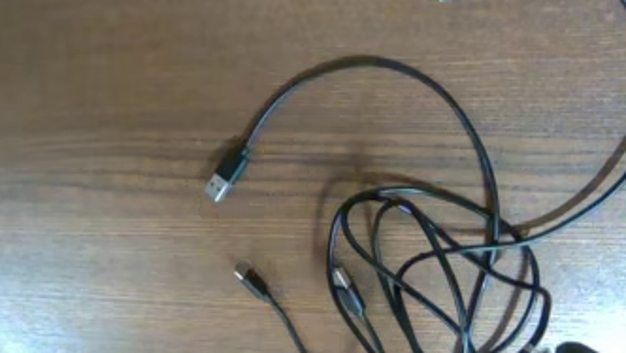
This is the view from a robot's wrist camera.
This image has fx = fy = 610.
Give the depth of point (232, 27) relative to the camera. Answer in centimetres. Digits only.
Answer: 33.7
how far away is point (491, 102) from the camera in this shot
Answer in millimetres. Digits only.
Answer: 329
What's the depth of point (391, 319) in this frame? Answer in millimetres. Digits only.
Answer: 358
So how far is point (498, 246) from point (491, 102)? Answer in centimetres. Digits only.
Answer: 7.7
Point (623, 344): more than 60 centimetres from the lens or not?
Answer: no
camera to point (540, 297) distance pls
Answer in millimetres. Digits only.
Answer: 345
